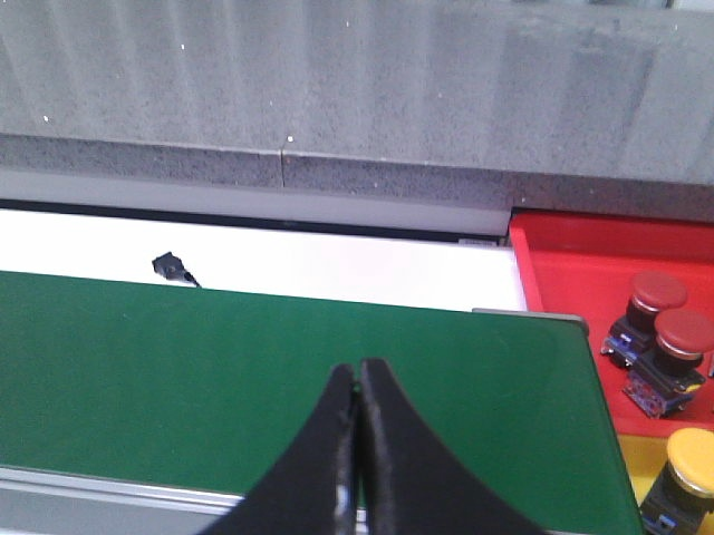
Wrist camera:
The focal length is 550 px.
Give me the depth of the surface at (177, 135).
[A] 53.0 cm
[B] 111.5 cm
[C] 76.9 cm
[D] 161.9 cm
[A] 53.0 cm
For this image, determine the depth of the surface at (327, 249).
[A] 28.4 cm
[B] 55.1 cm
[B] 55.1 cm
Find the distance between the surface at (706, 495) and the surface at (242, 273).
[A] 12.5 cm
[B] 21.9 cm
[C] 38.6 cm
[D] 7.1 cm
[C] 38.6 cm
What distance separates the surface at (435, 301) from the camera?
[A] 91.8 cm
[B] 49.4 cm
[C] 26.6 cm
[B] 49.4 cm
